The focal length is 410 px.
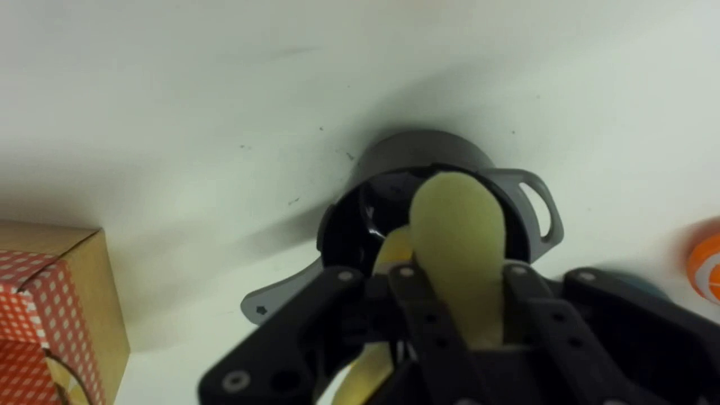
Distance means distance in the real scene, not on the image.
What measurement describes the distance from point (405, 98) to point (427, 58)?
0.091 ft

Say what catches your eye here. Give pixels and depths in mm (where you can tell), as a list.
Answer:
- pot (424, 148): 233 mm
- banana (457, 219)

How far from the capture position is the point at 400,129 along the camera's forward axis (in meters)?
0.28

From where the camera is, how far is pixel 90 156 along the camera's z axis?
310 mm

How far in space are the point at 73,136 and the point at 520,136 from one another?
32.0cm

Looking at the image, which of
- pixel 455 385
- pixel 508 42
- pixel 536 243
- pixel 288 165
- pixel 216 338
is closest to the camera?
pixel 455 385

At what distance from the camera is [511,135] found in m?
0.28

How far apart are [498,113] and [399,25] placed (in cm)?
8.6

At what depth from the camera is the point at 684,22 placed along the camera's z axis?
241mm

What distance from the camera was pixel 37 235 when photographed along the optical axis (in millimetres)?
326

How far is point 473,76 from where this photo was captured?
10.37 inches

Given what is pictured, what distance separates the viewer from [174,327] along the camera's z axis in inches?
15.02

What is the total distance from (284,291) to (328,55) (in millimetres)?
154

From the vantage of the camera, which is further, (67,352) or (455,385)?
(67,352)

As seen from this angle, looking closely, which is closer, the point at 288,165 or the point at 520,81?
the point at 520,81

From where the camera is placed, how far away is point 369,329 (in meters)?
0.12

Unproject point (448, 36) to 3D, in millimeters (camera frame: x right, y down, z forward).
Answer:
(53, -103, 254)

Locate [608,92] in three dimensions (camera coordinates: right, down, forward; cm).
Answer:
(15.6, -7.1, 26.1)
